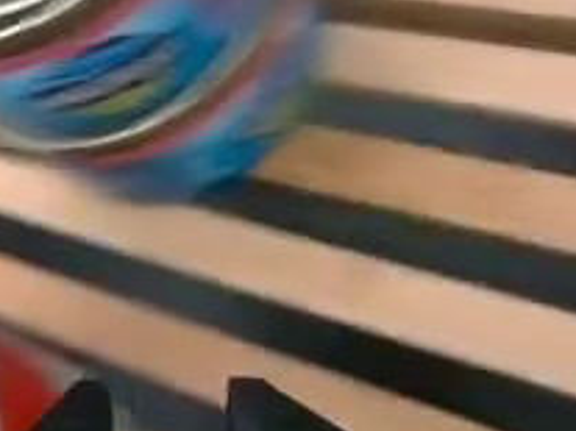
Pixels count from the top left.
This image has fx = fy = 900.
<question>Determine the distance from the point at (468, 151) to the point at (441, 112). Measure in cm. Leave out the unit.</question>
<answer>1.2</answer>
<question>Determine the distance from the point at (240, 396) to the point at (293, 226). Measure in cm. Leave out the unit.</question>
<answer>11.5</answer>
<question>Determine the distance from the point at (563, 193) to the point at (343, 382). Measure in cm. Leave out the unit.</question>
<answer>5.8</answer>
